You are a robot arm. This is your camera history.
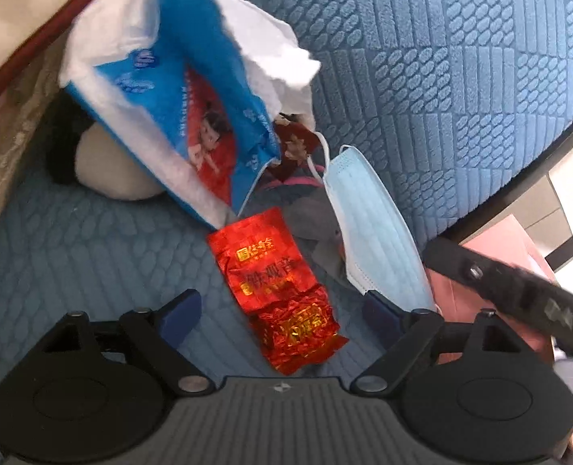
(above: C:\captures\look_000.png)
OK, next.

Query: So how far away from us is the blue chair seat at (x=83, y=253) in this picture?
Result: 5.3 in
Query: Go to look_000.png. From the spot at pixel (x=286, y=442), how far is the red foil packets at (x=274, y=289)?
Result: 5.6 in
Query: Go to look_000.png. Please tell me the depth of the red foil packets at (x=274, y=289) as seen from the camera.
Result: 7.3 in
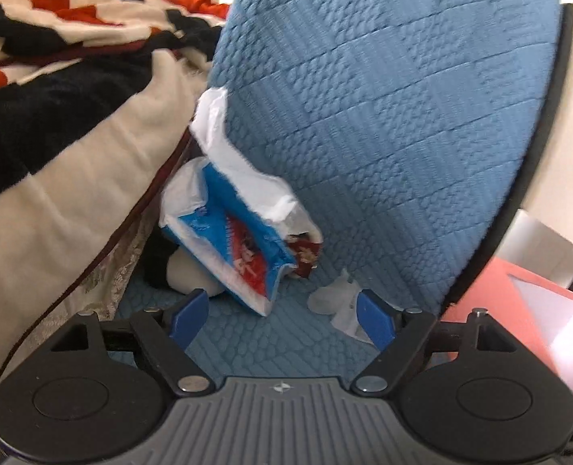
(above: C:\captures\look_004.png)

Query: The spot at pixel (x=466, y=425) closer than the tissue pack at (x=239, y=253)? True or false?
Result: true
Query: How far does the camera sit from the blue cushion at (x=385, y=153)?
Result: 11.4 in
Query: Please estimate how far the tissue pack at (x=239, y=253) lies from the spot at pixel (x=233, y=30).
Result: 8.5 in
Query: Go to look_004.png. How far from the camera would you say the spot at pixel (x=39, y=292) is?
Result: 4.8 in
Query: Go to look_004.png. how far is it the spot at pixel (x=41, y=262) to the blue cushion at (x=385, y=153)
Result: 12.0 in
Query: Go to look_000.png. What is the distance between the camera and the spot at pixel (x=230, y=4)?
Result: 3.6 in
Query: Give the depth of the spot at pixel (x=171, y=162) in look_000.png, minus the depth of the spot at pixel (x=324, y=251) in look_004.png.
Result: -8.7 in
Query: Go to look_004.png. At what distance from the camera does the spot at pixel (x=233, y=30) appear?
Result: 9.4 in
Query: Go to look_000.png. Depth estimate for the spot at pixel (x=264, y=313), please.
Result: 6.7 in
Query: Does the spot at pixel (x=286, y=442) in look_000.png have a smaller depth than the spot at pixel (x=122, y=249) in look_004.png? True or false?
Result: true
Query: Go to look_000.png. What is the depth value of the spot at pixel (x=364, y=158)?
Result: 9.0 in
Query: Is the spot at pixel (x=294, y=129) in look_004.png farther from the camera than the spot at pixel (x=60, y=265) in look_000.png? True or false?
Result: true
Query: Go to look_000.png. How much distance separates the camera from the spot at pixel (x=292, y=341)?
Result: 6.6 in
